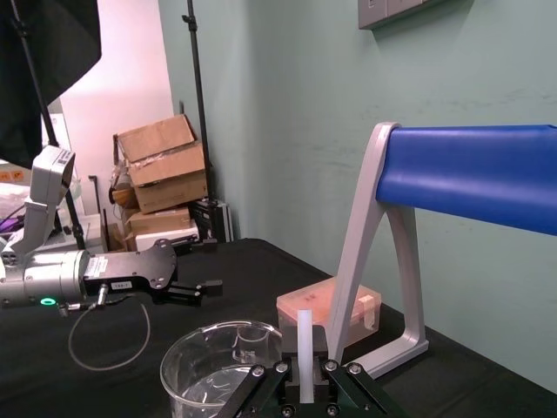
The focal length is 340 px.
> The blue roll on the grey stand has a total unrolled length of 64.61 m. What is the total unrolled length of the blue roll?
The blue roll's total unrolled length is 64.61 m.
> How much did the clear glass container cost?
Can't tell from the photo
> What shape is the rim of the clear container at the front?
Round
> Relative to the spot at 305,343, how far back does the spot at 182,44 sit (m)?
1.944 meters
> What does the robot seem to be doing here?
It seems to be holding a white stick-like object upright near a clear container.
